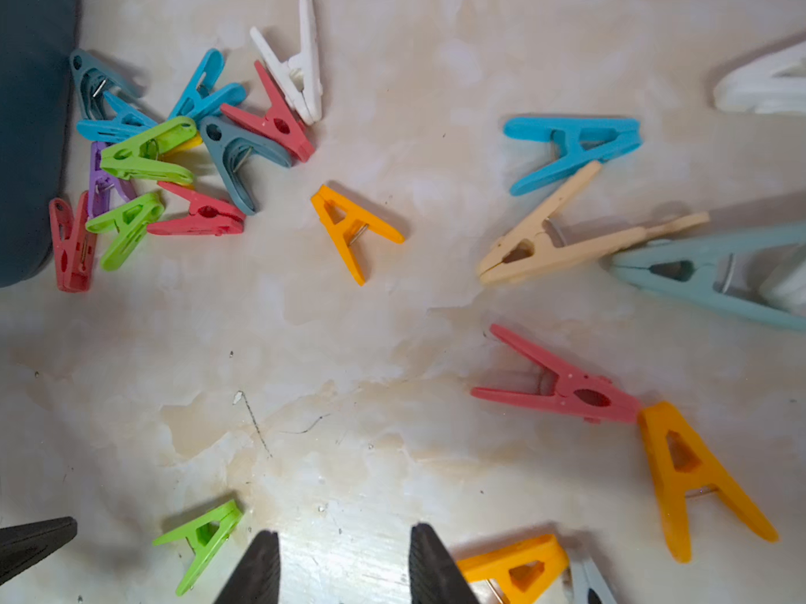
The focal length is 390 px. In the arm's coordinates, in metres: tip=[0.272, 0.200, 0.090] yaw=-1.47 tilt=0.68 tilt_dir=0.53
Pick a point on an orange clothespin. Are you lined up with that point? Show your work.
Orange clothespin: pixel (511, 575)
Going straight down, the gripper lands at: (408, 484)
Offset right in the image: about 0.041 m
Offset up in the image: about -0.029 m
Image right, in the arm's axes = (cos(yaw), sin(yaw)) = (cos(-1.47), sin(-1.47)) = (0.101, -0.995)
Image up, in the arm's axes = (-sin(yaw), cos(yaw)) = (0.995, 0.101)
Move = offset right * image right + offset up * image up = 0.041 * (0.101, -0.995) + (-0.029) * (0.995, 0.101) = (-0.025, -0.044) m
Goal = tip + move = (0.272, 0.200) + (-0.025, -0.044) = (0.247, 0.156) m
Distance to move = sqrt((-0.025)^2 + (-0.044)^2) = 0.051 m
Lined up (within 0.02 m)? 0.051 >= 0.02, so no
